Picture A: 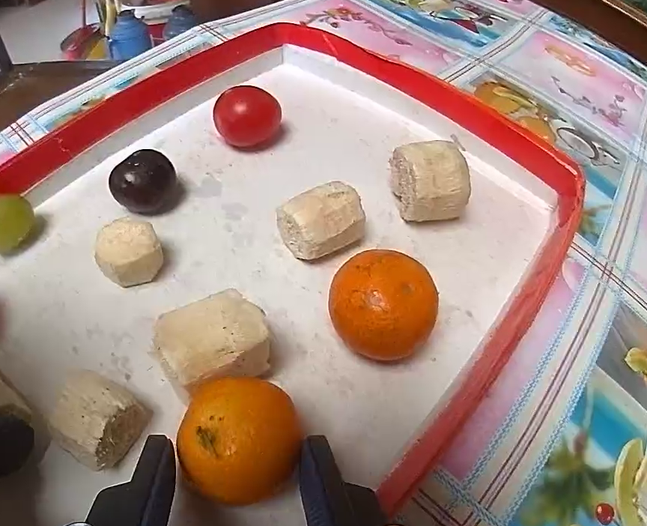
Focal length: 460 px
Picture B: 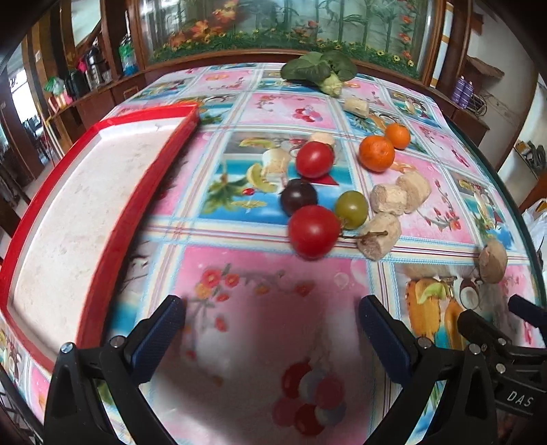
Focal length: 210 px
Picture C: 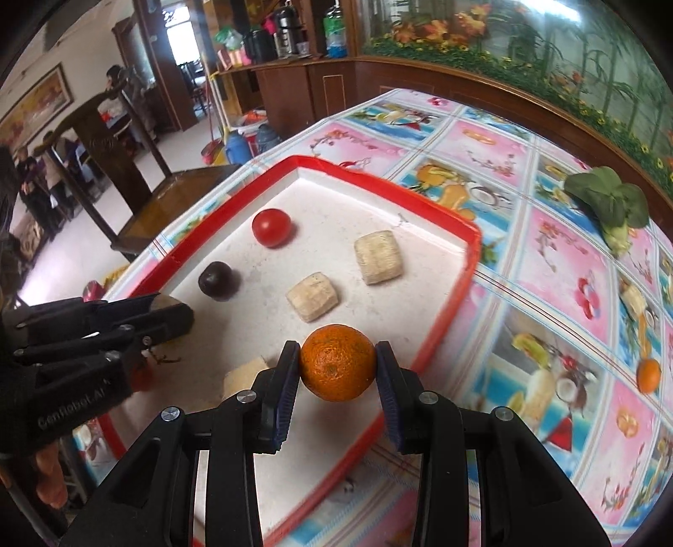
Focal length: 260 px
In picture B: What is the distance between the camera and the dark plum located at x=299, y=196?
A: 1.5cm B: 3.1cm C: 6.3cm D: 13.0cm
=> D
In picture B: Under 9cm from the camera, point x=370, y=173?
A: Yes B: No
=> B
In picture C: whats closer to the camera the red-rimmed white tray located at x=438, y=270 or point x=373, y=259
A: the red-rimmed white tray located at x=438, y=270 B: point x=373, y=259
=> B
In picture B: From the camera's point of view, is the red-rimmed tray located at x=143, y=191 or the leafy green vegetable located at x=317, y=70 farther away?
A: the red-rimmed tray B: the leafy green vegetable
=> B
